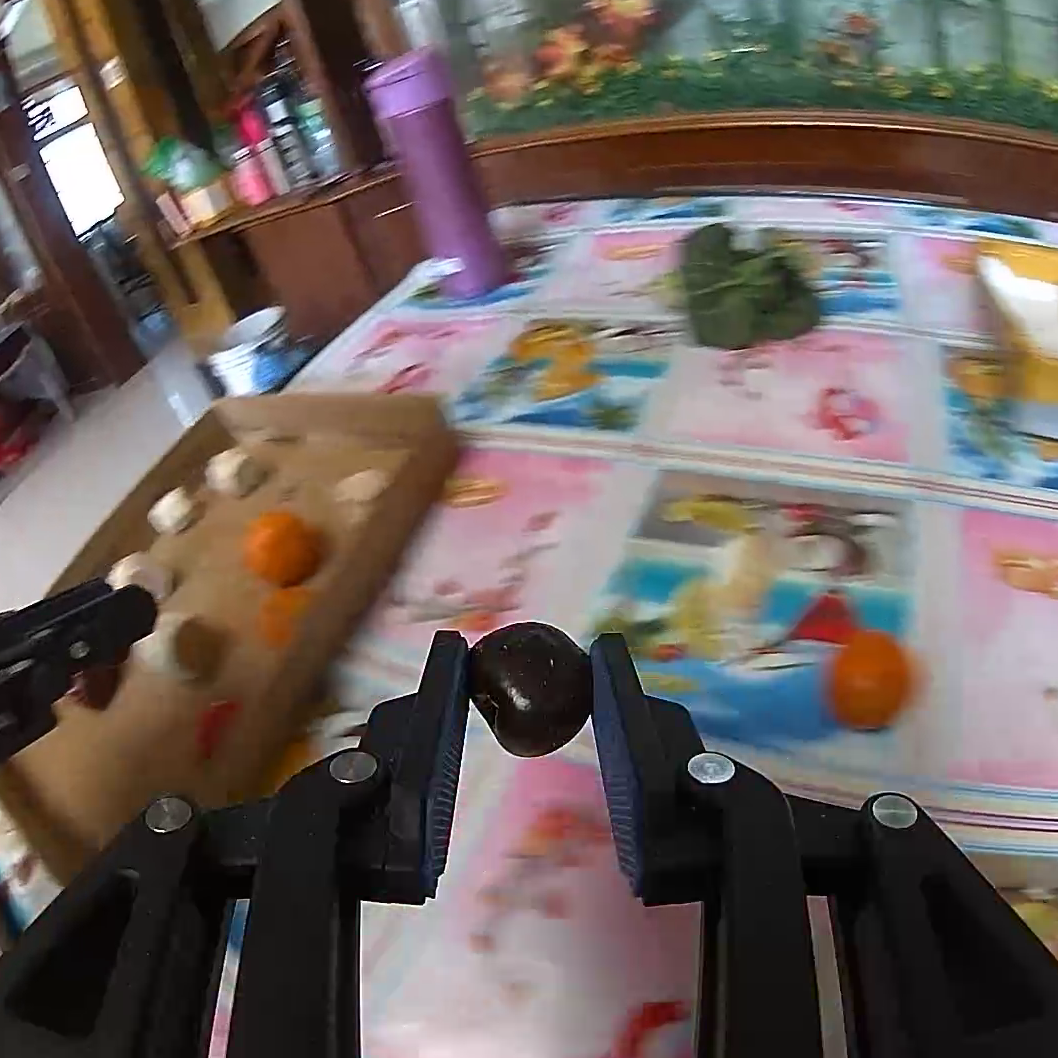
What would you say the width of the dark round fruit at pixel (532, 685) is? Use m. 0.023 metres
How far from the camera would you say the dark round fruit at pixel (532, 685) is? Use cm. 10.9 centimetres
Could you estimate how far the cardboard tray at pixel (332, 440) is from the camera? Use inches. 14.9 inches
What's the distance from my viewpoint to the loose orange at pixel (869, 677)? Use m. 0.165 metres
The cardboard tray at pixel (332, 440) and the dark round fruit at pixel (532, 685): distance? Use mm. 305 millimetres
